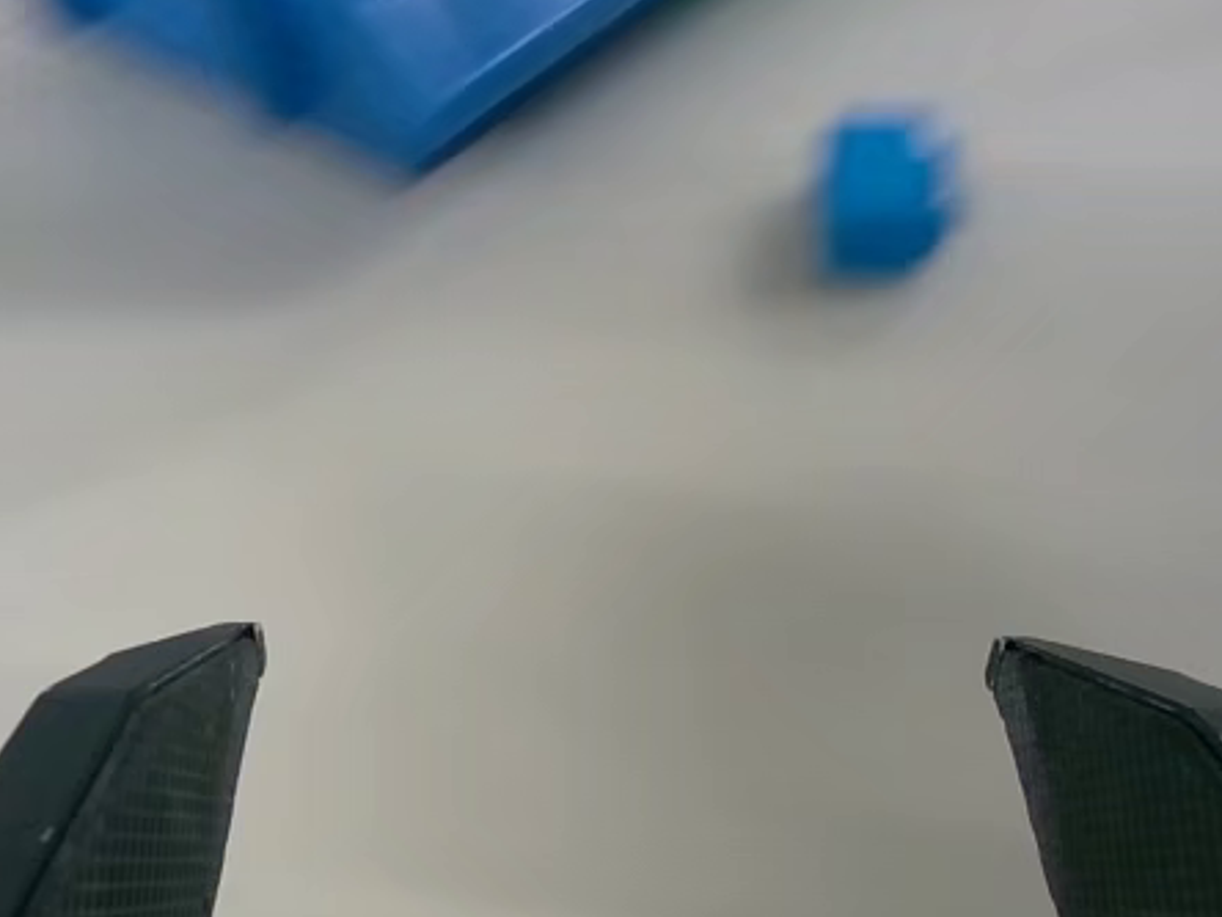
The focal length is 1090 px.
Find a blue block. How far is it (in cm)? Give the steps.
Location: (882, 191)
Endpoints: (813, 192), (956, 192)
Size in pixels = 956 − 813 = 143 px
Actual size ≈ 2.5 cm
Depth = focal length × actual size ÷ size in pixels = 1090 × 2.5 ÷ 143 = 19.1 cm
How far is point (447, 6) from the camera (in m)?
0.22
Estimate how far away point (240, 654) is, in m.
0.09
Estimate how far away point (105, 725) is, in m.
0.07
